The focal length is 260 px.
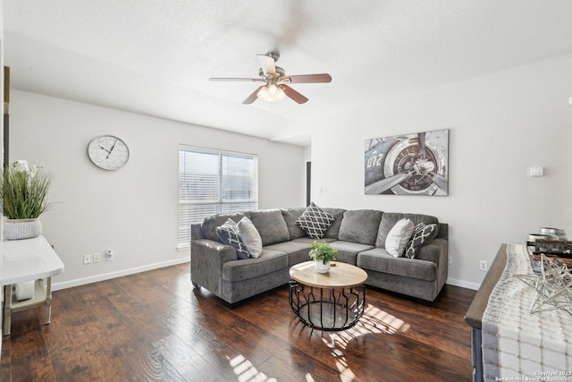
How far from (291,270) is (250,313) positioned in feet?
2.03

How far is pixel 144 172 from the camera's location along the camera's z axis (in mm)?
3965

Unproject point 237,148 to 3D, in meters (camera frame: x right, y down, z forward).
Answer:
(-1.00, -0.86, 5.24)

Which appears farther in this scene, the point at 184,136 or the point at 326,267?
the point at 184,136

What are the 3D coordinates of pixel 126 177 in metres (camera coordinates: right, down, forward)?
(-2.36, -0.20, 3.78)

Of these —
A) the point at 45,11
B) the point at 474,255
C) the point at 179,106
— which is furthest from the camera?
the point at 179,106

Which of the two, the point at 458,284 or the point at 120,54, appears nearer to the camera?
the point at 120,54

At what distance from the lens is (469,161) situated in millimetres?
3191

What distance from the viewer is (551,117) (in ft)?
8.84

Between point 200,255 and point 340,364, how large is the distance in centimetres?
193

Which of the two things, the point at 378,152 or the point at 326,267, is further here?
the point at 378,152

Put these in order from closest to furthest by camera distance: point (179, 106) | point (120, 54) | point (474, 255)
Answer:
point (120, 54)
point (474, 255)
point (179, 106)

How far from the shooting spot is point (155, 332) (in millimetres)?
2232

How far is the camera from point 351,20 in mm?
2064

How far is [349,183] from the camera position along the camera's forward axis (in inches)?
172

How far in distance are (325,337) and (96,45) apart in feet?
11.0

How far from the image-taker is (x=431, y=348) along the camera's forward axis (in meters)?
1.99

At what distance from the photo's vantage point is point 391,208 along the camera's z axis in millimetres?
3875

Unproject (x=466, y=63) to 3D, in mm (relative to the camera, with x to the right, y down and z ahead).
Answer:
(1948, -1375, 2748)

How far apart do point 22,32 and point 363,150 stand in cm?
410

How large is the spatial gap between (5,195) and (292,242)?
117 inches

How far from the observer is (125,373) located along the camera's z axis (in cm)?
174

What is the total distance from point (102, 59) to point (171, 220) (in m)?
2.46
